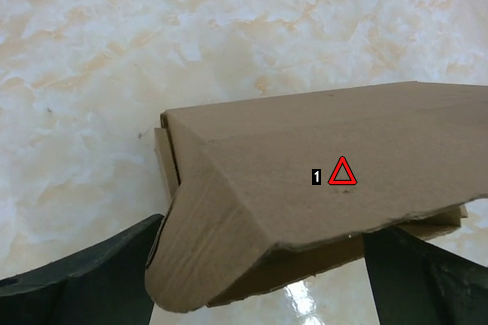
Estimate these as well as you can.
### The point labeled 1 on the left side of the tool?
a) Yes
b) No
b

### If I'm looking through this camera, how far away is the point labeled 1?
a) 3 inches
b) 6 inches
a

